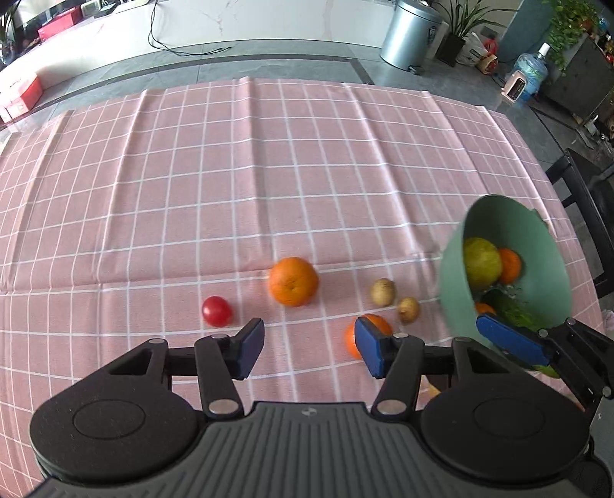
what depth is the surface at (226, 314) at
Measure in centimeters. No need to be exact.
Around 24 cm
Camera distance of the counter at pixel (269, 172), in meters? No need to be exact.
Around 0.33 m
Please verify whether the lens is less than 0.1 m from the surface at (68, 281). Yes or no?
No
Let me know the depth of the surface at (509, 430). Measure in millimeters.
Around 43 mm
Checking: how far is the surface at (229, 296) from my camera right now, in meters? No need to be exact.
Around 0.26 m
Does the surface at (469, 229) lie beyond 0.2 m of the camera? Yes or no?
Yes
